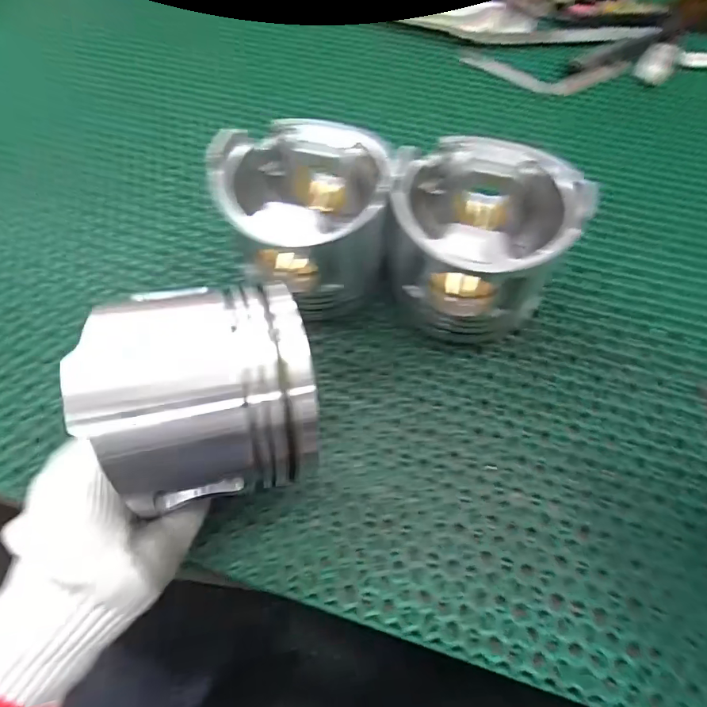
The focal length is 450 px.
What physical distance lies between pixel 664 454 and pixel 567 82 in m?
0.38

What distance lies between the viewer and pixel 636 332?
332mm

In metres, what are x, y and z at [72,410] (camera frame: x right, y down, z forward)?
(-0.112, 0.023, 0.179)

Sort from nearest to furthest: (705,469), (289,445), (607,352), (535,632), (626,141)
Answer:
1. (289,445)
2. (535,632)
3. (705,469)
4. (607,352)
5. (626,141)

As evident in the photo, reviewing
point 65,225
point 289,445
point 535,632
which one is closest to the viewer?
point 289,445

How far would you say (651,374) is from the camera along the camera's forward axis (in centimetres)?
31.5

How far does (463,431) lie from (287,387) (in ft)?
0.48

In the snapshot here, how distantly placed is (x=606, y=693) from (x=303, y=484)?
0.642 ft

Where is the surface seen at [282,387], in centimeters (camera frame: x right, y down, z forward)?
(-3.2, 1.6, 20.2)

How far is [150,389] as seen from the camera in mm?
193

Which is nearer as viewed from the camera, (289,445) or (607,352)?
(289,445)

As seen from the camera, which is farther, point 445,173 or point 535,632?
point 445,173

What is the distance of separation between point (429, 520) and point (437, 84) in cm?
43.4

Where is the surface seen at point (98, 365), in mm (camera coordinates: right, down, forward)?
(-106, 5, 187)

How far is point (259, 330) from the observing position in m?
0.21

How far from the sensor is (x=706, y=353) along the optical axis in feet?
1.06

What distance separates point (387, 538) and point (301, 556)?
2.06 inches

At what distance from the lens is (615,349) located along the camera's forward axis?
12.77 inches

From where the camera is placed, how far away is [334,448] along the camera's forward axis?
0.970 feet

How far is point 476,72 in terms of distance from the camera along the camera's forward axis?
471 millimetres

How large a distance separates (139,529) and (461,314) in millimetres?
216

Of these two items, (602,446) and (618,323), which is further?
(618,323)

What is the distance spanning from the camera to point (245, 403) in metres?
0.20
